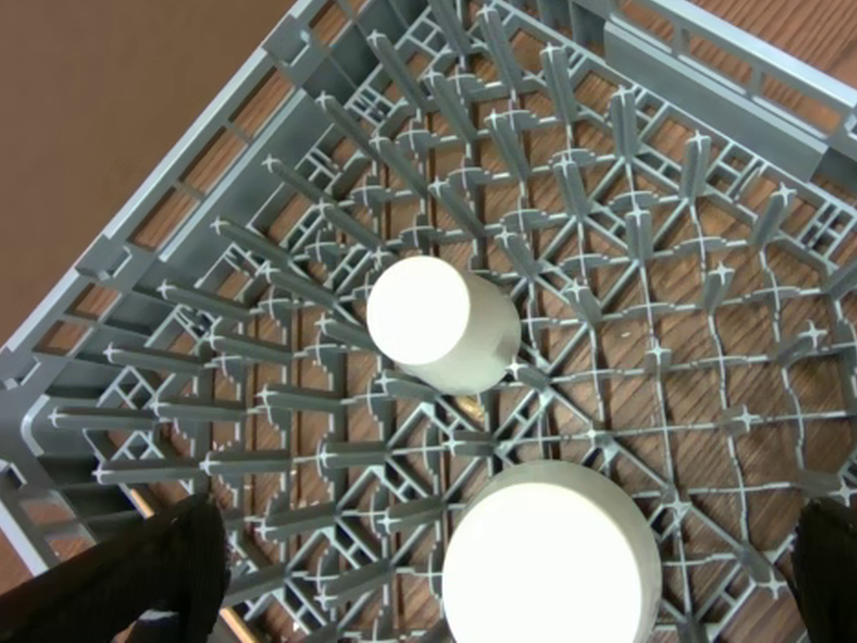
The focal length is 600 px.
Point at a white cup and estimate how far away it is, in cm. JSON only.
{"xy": [426, 320], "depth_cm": 30.6}
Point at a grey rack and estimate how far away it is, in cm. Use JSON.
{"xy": [755, 349], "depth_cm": 37.2}
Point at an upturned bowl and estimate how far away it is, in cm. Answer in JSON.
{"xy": [547, 561], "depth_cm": 28.5}
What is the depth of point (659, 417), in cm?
37.2
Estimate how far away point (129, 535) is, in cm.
7.7
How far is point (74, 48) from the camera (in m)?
0.391
